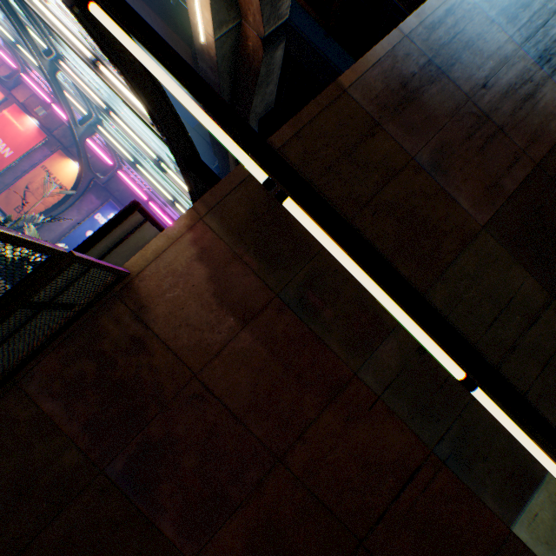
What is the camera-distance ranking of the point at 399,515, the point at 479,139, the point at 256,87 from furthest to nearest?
the point at 256,87 > the point at 479,139 > the point at 399,515

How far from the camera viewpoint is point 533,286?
14.1ft

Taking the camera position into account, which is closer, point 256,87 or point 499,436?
point 499,436

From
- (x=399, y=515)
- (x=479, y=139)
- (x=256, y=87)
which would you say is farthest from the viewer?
(x=256, y=87)

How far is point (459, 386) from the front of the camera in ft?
13.0

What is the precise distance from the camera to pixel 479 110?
456 centimetres

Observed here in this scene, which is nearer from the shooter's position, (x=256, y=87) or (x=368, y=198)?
(x=368, y=198)

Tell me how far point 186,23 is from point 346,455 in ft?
73.8

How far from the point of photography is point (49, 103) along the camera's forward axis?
14758 mm

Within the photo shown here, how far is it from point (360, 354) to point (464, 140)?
3.81 metres

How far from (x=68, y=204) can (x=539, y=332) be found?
59.5ft

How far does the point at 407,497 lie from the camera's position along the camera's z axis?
12.2 feet

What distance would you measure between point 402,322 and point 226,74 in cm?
1560

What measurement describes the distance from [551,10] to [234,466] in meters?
9.11

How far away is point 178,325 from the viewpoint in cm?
365

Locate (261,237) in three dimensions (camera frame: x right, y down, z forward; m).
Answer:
(-0.24, -0.57, 3.91)

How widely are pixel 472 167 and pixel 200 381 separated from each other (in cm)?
520

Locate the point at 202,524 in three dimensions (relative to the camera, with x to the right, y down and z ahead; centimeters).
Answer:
(-92, 302, 341)

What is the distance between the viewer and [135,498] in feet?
11.0

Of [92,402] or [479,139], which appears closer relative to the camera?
[92,402]

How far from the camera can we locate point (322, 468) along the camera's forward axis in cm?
364

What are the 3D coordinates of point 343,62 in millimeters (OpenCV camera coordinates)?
(3134, -10314, 13281)

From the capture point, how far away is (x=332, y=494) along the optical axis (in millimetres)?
3613
